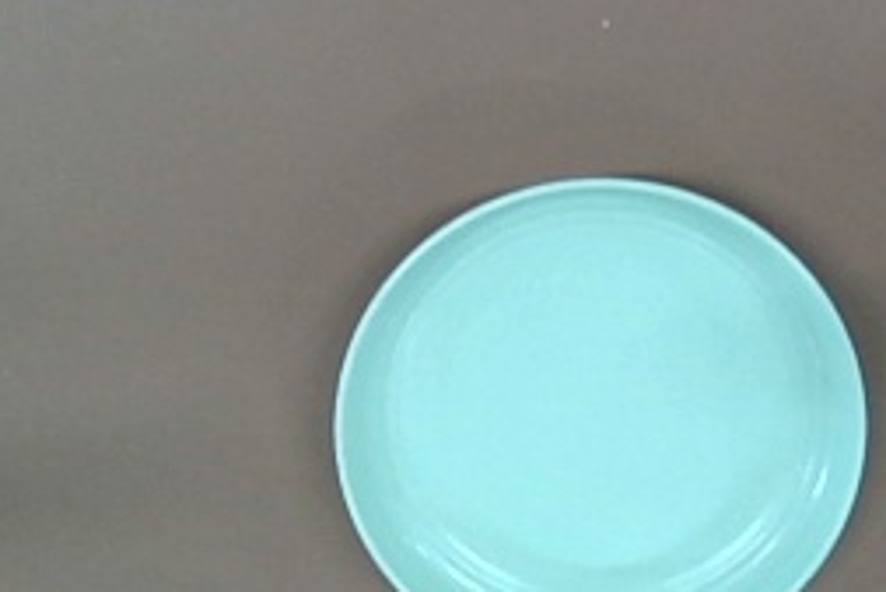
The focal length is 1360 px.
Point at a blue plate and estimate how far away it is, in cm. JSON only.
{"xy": [600, 394], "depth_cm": 52.4}
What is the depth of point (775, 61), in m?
0.50
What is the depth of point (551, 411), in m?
0.53
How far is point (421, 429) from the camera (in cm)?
52.5
